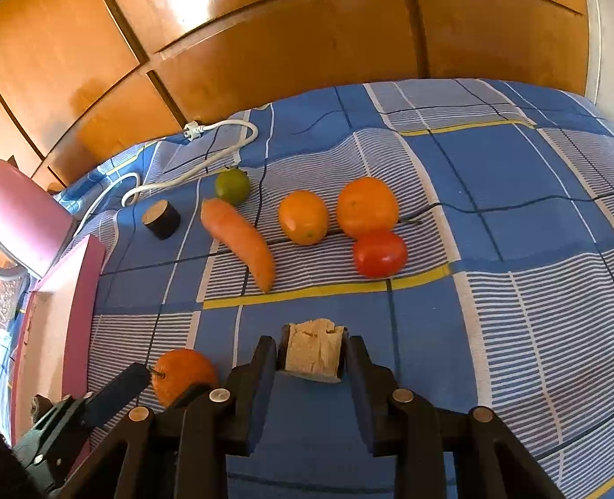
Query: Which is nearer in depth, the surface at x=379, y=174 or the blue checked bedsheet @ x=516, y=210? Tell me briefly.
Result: That's the blue checked bedsheet @ x=516, y=210.
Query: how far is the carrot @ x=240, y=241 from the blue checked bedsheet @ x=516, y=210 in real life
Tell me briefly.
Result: I get 19.6cm.
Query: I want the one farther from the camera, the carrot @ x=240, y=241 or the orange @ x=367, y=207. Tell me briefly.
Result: It's the carrot.
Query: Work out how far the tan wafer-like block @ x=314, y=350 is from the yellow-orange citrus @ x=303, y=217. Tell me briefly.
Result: It's about 8.7cm.
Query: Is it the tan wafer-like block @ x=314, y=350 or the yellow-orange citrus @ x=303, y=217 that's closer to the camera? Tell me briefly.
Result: That would be the tan wafer-like block.
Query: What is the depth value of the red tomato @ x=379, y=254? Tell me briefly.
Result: Approximately 14.4cm.
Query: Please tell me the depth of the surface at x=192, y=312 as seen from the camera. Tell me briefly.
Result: About 18.0cm.
